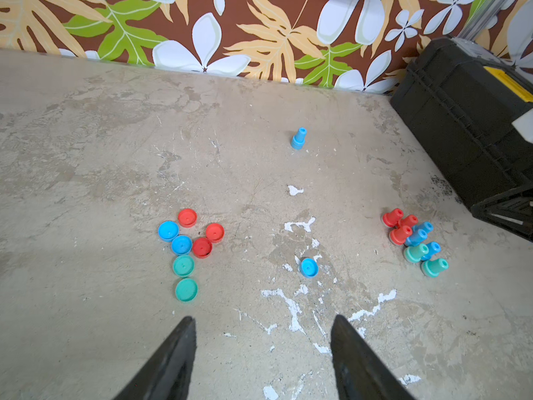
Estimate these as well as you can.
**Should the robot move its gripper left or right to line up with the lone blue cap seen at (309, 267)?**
right

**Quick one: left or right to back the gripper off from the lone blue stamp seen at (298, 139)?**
left

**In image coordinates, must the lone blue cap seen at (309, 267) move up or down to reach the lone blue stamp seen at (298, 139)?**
up

